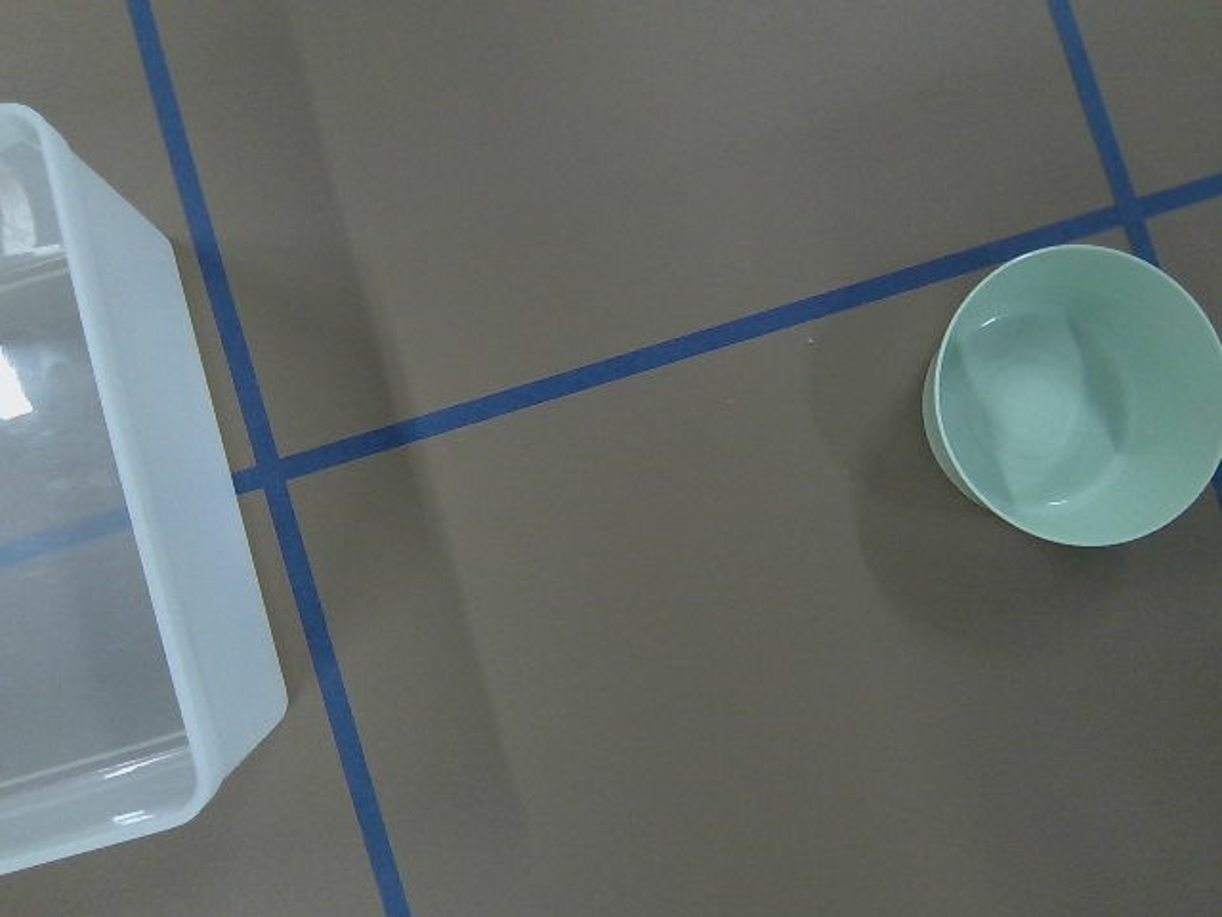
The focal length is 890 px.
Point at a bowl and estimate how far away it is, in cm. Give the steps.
Pixel: (1075, 394)
Opposite edges: (1071, 245), (1071, 545)
Size in pixels = 545 - 245 = 300 px
Physical size ≈ 12.1 cm
Distance = focal length · physical size / size in pixels = 890 · 12.1 / 300 = 35.9 cm
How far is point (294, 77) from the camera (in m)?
0.393
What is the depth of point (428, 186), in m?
0.391
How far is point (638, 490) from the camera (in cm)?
38.6
